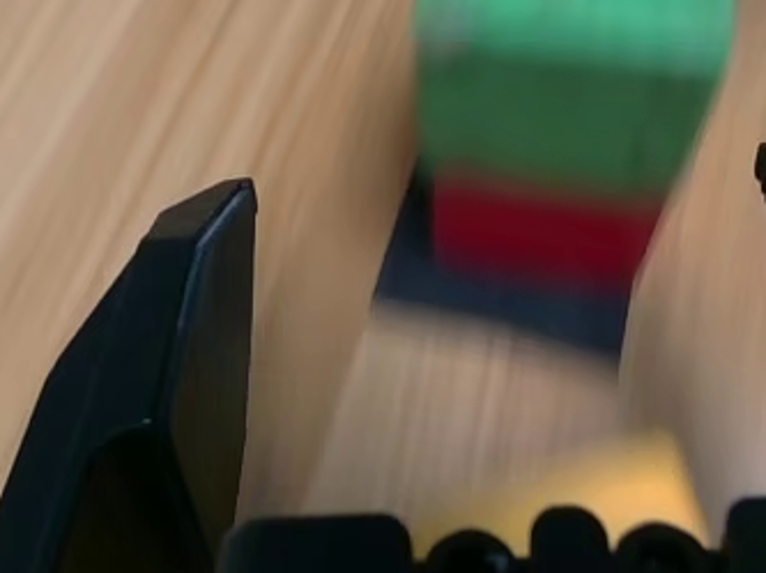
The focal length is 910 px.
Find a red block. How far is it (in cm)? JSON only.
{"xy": [493, 226], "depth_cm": 17.0}
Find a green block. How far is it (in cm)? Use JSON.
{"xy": [573, 19], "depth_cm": 11.9}
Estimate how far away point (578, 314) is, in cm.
17.9
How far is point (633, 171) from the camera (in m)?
0.141
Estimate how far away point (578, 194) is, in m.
0.152
